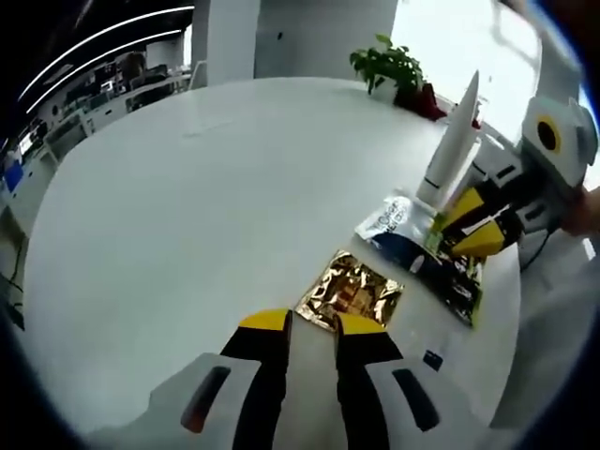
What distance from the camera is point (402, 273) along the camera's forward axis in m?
0.153

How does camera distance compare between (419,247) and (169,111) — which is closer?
(419,247)

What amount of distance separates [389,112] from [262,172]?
61.2 cm

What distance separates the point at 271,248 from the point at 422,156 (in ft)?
1.193

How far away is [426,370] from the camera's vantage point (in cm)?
4.5

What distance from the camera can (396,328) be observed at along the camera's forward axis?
121 mm

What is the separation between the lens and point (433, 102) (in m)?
0.693

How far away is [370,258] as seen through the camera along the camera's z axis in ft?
0.526

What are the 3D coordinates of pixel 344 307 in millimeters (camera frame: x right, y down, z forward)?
(28, 58, 129)

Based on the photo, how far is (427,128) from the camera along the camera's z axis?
0.556 metres

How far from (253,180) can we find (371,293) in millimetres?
165

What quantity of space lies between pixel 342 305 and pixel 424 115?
1027 mm

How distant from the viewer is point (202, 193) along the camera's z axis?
7.46 inches

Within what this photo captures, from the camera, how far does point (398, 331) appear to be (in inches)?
4.69

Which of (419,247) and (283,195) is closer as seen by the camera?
(419,247)

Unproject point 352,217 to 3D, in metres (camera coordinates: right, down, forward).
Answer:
(0.047, -0.008, 0.192)

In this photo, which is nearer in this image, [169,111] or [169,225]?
[169,225]
